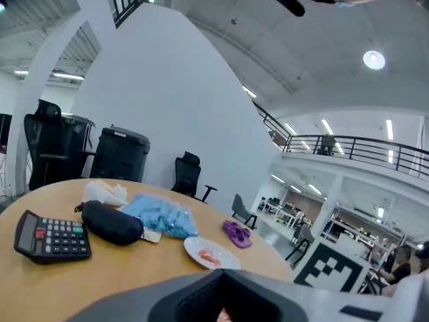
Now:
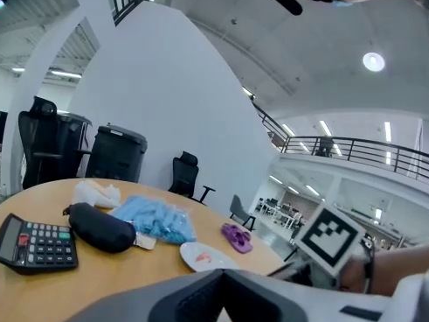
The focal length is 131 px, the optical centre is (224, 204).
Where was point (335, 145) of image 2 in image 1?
[337, 144]
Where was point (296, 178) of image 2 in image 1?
[298, 177]
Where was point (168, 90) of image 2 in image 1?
[169, 91]
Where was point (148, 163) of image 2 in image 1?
[151, 163]
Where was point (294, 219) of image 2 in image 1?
[296, 218]
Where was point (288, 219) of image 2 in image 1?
[291, 218]
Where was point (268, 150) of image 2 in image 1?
[270, 149]
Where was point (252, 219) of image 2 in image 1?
[253, 217]
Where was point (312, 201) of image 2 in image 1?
[314, 200]
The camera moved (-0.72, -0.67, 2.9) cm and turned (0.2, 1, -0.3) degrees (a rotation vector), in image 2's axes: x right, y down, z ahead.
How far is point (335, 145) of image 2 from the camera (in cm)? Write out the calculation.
In image 1: (337, 144)
Lens distortion: too large to triangulate
Depth ≈ 315.7 cm
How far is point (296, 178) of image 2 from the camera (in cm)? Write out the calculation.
In image 1: (298, 177)
Lens distortion: too large to triangulate
Depth ≈ 465.2 cm
